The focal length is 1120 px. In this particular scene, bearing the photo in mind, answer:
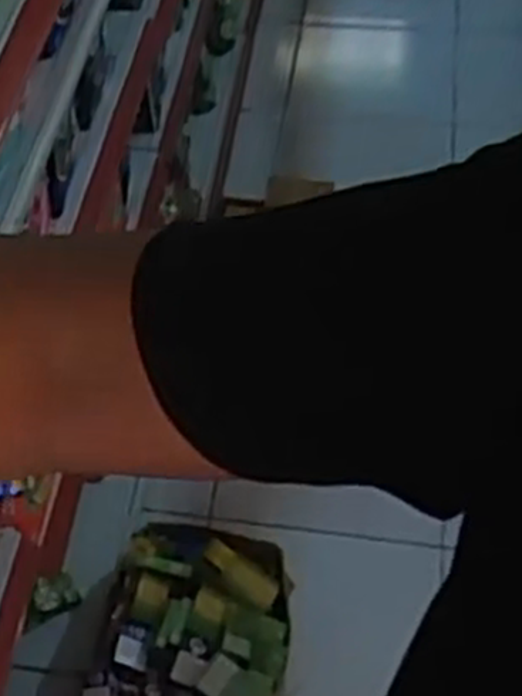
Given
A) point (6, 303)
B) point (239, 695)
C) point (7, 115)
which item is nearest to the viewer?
point (6, 303)

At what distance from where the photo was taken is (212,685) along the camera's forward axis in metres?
1.45

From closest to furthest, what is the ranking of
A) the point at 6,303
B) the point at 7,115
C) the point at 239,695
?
the point at 6,303 < the point at 7,115 < the point at 239,695

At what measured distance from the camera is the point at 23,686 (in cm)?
154.3

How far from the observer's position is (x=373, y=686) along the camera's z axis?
167.8cm

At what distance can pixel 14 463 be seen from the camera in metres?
0.41

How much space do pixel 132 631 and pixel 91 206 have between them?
26.74 inches

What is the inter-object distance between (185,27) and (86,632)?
4.167 ft

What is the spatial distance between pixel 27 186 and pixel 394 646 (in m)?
0.88

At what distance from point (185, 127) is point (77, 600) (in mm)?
1161

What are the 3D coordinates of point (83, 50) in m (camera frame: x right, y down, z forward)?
(-0.238, -0.395, 1.493)

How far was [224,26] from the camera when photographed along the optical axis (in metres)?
2.61

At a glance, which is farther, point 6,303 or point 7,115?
point 7,115

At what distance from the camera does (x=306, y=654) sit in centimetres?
166.8

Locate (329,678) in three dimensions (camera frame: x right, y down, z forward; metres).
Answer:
(0.102, 0.495, 1.665)

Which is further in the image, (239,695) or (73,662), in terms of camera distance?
(73,662)

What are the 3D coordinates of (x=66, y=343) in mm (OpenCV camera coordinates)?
(-71, -2, 399)

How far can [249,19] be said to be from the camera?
2749 mm

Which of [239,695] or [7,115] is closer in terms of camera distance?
[7,115]

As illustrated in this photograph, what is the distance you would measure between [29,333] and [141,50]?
1.58m

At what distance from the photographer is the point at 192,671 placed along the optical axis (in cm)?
146.1

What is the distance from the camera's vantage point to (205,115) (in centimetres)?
251.9

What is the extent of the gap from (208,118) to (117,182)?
74.7 centimetres
